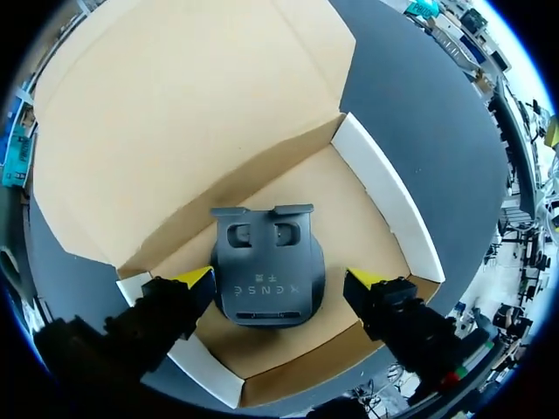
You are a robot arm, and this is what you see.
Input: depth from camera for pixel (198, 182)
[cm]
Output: 8.6cm
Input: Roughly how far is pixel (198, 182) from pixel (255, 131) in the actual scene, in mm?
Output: 38mm
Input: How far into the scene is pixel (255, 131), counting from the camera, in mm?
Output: 86mm
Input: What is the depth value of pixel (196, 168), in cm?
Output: 8.3cm
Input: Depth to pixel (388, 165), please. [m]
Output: 0.091m
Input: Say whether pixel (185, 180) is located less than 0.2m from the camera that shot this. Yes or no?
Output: yes
